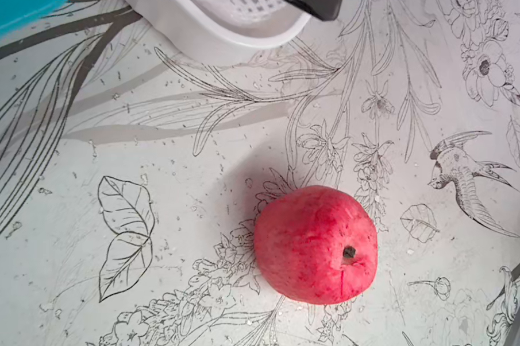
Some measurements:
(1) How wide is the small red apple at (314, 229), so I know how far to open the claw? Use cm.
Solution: ~7.6 centimetres.
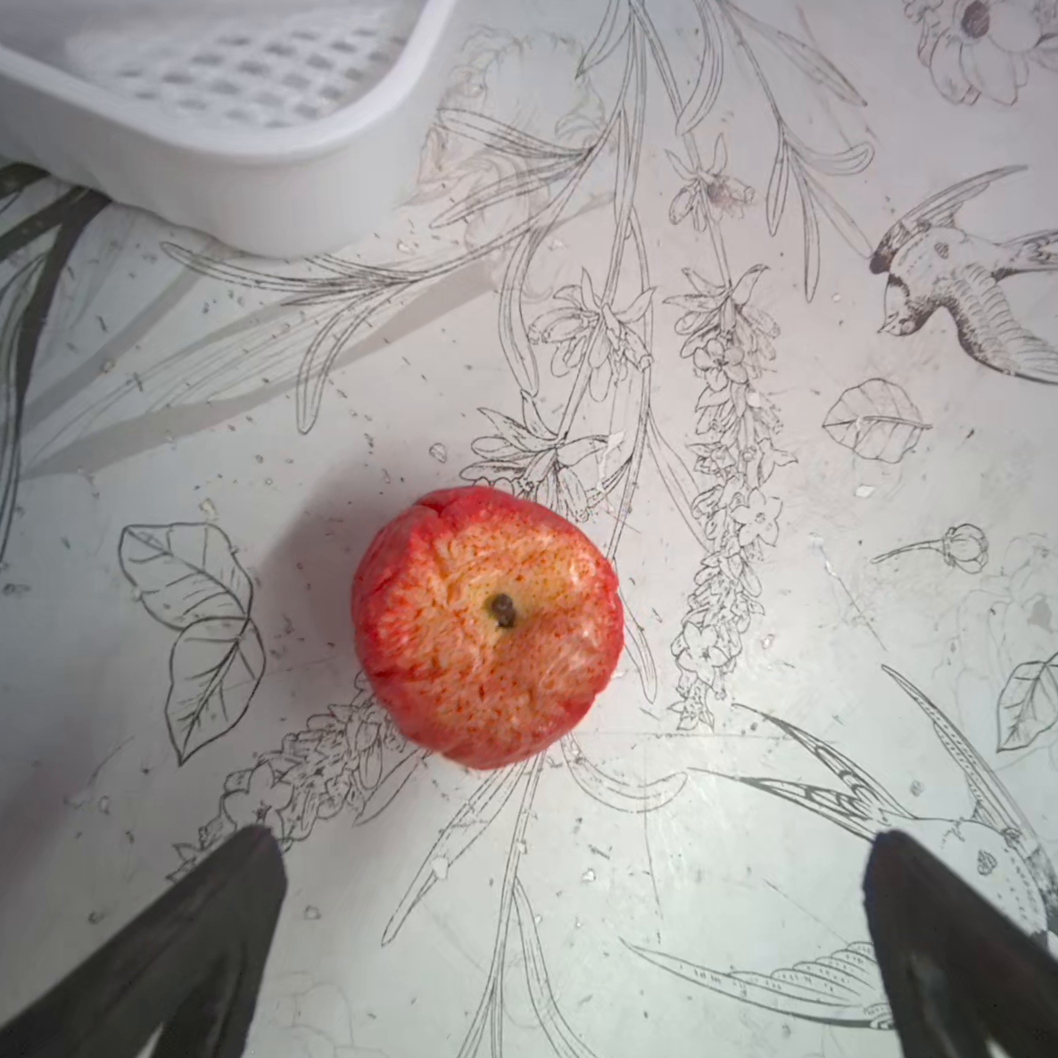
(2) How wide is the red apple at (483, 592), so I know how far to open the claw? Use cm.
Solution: ~5.8 centimetres.
